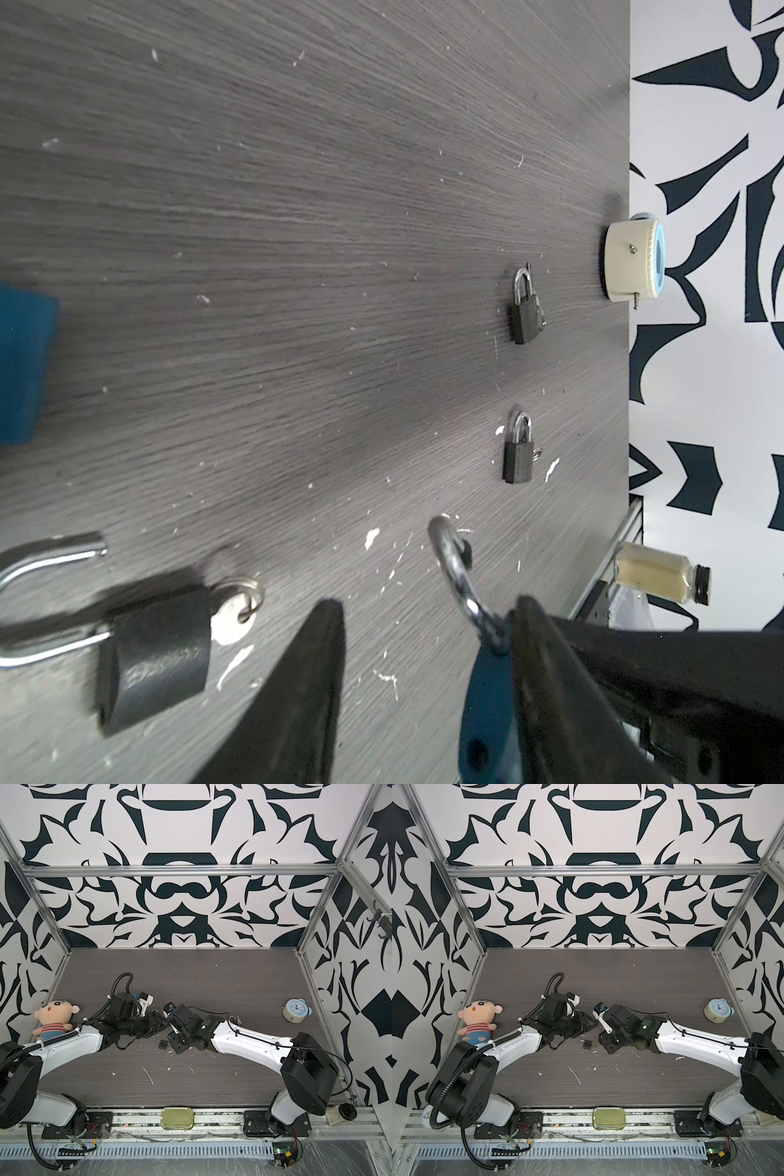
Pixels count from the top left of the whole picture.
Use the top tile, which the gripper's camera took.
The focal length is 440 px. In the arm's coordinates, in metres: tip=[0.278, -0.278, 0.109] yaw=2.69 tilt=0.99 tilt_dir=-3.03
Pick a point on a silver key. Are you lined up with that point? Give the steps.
Silver key: at (232, 615)
Where the gripper would land if it went straight down: (197, 530)
Offset right in the image ≈ 0.010 m
Offset up in the image ≈ -0.030 m
Image right, in the arm's axes = (cos(yaw), sin(yaw)) = (cos(2.69), sin(2.69)) = (-0.900, 0.436)
Image up, in the arm's axes = (-sin(yaw), cos(yaw)) = (-0.436, -0.900)
Move = offset right · image right + offset up · image up = 0.010 · (-0.900, 0.436) + (-0.030) · (-0.436, -0.900) = (0.004, 0.031) m
Goal = tip + move = (0.278, -0.278) + (0.004, 0.031) = (0.282, -0.247) m
Distance to move = √(0.004² + 0.031²) = 0.031 m
Lined up (within 0.02 m)? 0.031 ≥ 0.02, so no
